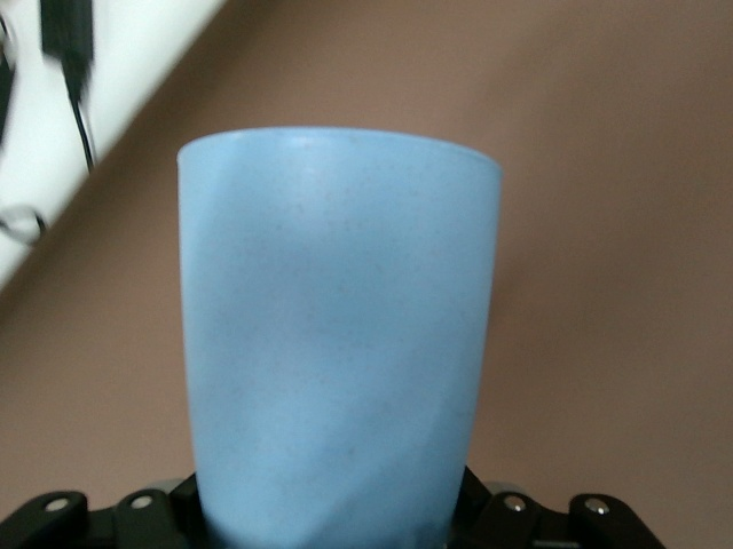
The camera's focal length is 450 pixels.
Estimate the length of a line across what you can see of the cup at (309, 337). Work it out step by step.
Physical span: about 6.8 cm
Endpoints: (183, 337), (485, 337)
Span in pixels = 485 - 183 = 302 px
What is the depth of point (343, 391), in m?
0.087
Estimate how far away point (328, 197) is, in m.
0.081
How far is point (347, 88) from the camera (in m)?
0.474
